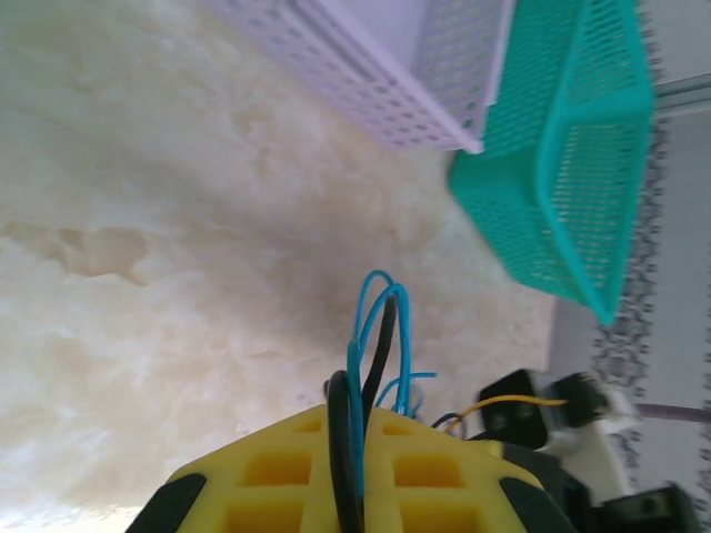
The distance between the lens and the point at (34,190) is 0.190 m.
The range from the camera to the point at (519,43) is 0.442 m.
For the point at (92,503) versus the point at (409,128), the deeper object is the point at (409,128).
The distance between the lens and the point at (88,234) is 0.205 m.
